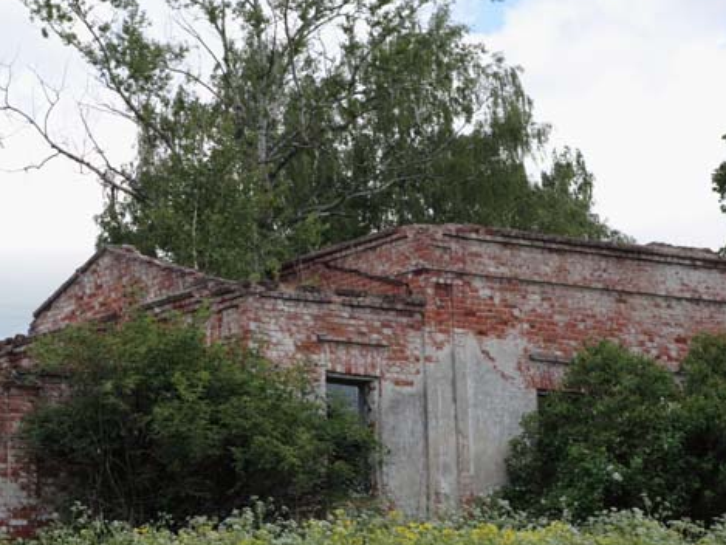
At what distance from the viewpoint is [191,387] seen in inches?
842

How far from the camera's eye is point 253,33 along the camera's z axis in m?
41.9

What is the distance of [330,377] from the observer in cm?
2353

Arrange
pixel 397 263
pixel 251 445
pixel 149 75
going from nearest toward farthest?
pixel 251 445 → pixel 397 263 → pixel 149 75

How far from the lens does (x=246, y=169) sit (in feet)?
123

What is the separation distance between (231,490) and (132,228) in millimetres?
20805

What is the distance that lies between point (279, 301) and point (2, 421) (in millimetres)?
4011

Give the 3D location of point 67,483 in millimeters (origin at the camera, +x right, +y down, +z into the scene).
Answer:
(-3900, 2787, 22451)

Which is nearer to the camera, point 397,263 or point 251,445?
point 251,445

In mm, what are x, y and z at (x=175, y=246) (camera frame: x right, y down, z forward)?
(-3947, -538, 35936)

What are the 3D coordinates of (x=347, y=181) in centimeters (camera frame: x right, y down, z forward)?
(-40, -236, 4443)

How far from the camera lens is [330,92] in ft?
140

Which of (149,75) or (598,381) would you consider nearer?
(598,381)

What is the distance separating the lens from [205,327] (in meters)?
23.3

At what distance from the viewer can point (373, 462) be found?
2331cm

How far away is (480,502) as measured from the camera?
23.8 metres

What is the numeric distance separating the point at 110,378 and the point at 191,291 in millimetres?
2667

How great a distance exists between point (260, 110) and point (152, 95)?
2.74 metres

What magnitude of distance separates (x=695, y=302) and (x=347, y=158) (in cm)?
1909

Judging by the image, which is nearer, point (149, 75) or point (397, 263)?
point (397, 263)

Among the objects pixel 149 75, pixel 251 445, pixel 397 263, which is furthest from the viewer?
pixel 149 75

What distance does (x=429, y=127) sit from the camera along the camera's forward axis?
4459cm

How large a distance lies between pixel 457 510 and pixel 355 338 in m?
2.76
